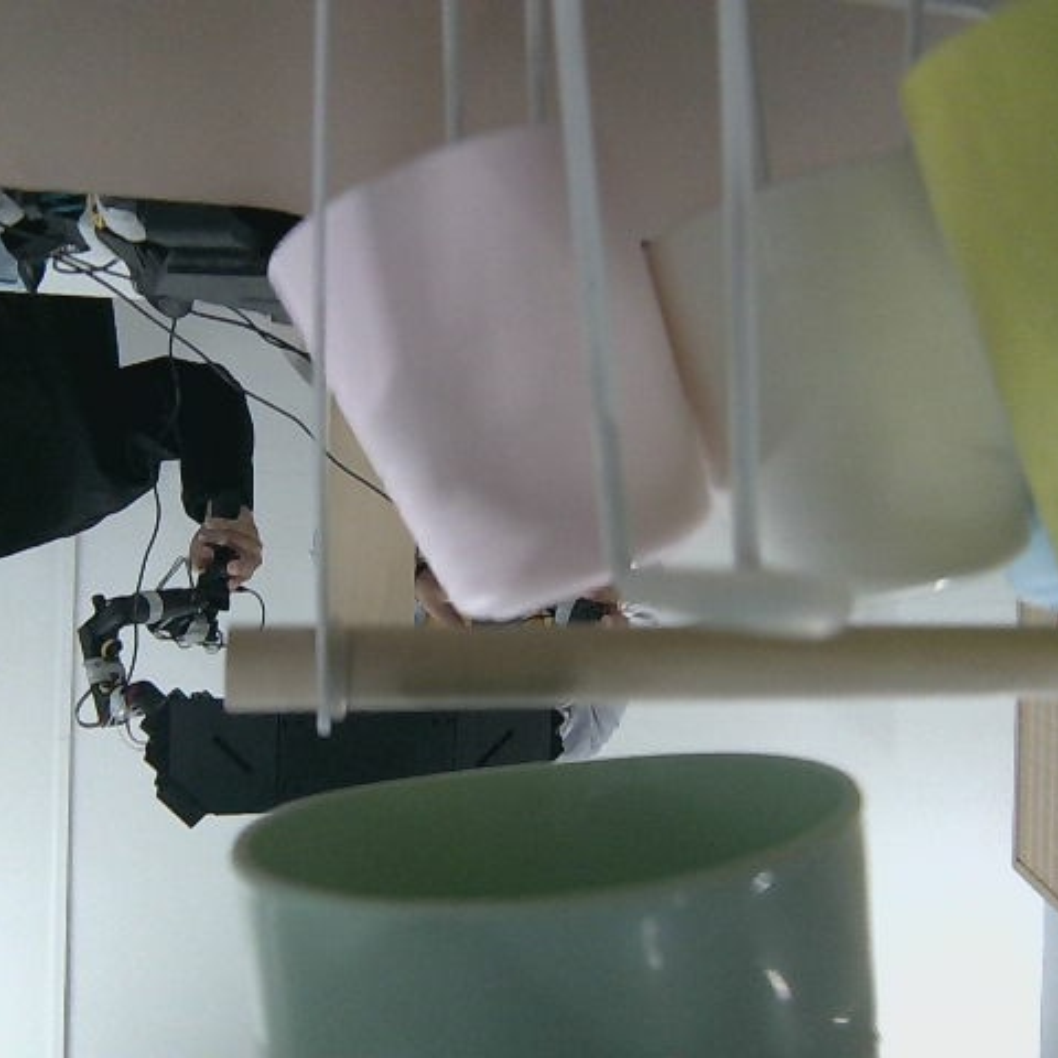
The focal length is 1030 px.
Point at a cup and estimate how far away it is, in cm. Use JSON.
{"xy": [644, 904], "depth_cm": 11.0}
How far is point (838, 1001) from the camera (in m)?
0.12
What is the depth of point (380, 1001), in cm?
10.9
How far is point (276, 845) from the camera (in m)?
0.15
